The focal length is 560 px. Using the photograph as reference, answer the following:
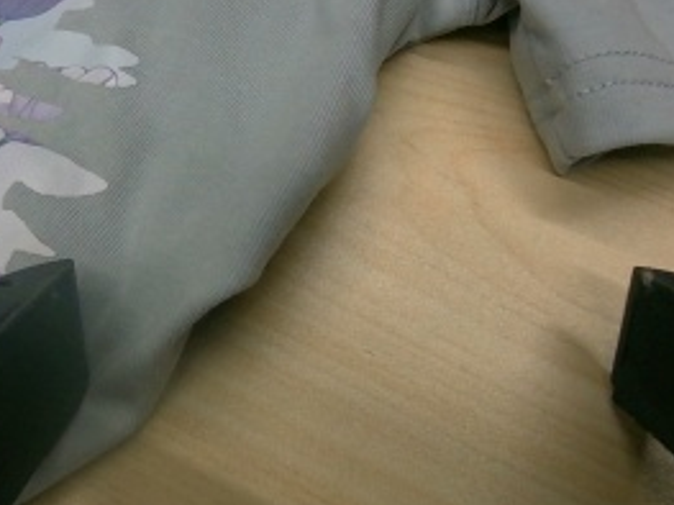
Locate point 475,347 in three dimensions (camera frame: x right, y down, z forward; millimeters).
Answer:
(25, 17, 102)

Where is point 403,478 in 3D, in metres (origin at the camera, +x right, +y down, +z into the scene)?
(0.011, 0.037, 0.092)

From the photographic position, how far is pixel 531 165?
12.0cm

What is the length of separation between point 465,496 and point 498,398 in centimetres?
1.7

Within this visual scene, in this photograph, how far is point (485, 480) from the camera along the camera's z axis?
9.3 centimetres

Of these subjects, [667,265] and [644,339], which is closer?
[644,339]

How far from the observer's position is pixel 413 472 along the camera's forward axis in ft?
0.303

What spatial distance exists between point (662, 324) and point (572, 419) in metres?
0.028

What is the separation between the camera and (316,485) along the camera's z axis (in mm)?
91

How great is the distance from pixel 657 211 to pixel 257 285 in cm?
8.2

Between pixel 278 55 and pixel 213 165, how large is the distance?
0.081 ft

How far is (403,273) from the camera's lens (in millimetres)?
107

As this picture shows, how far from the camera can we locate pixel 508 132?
0.123 meters

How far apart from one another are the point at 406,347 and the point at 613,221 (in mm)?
51

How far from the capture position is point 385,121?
4.81 inches

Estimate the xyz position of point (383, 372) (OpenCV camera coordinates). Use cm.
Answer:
(0.8, 2.1, 9.9)

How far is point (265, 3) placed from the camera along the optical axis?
106 millimetres

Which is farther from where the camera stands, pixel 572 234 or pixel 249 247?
pixel 572 234

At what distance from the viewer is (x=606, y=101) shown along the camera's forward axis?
0.318ft

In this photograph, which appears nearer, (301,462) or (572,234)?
(301,462)
